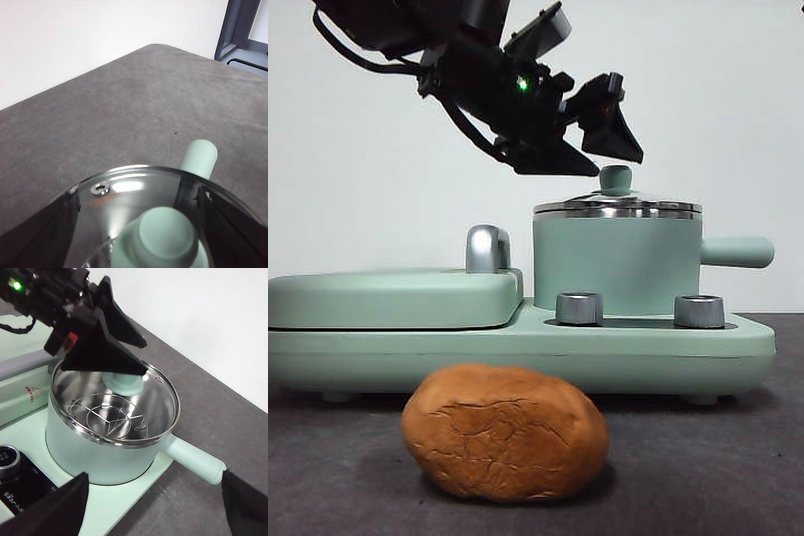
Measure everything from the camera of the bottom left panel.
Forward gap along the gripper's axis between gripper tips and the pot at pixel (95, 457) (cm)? 15.7 cm or so.
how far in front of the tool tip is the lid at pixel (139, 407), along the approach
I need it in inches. 10.1 in in the pointing direction.
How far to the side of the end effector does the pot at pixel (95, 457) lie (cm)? Just about 6.5 cm to the left.
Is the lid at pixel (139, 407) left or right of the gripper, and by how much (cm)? Close to 2.3 cm to the left.
